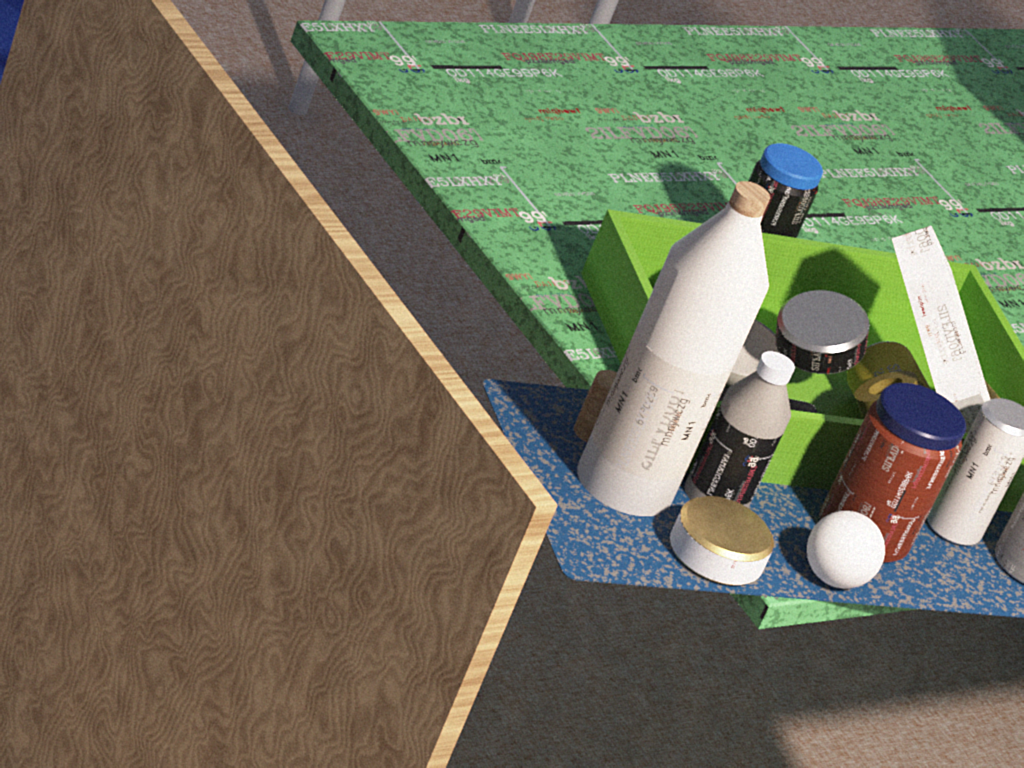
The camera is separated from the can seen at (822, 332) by 3.04 m.
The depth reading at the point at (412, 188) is 3.21 m.
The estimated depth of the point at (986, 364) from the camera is 3.19 m.
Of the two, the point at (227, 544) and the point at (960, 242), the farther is the point at (960, 242).
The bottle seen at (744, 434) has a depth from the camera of 2.83 m.
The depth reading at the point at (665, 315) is 2.75 m.
